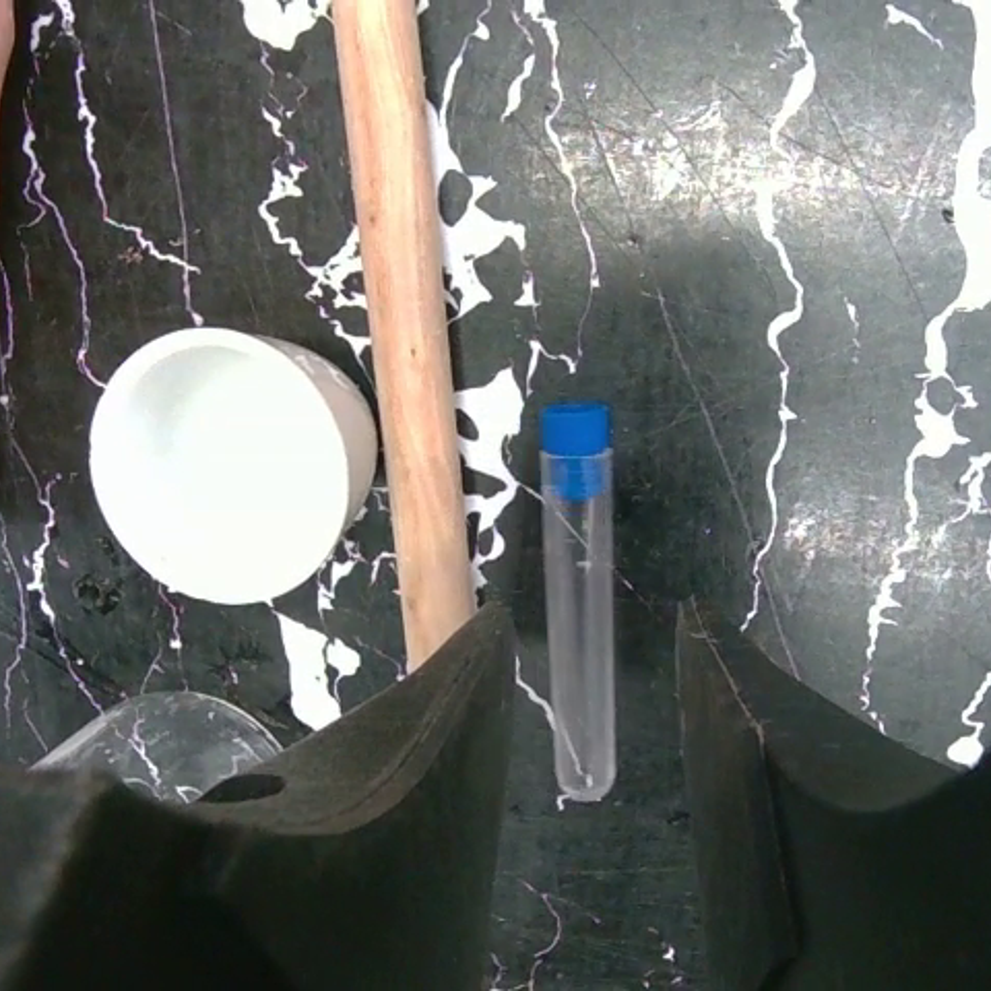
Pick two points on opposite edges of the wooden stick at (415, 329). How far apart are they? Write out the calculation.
Real size: about 1.3 cm
Endpoints: (371, 334), (445, 326)
Apparent size = sqrt((445 - 371)^2 + (334 - 326)^2) = 74 px
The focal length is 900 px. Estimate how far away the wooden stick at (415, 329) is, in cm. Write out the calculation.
Distance = focal length * real size / apparent size = 900 * 1.3 / 74 = 15.8 cm
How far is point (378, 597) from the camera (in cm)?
19.1
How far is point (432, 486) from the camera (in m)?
0.170
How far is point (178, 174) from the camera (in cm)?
17.2
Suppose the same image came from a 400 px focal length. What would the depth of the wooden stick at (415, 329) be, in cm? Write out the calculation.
Distance = focal length * real size / apparent size = 400 * 1.3 / 74 = 7.0 cm
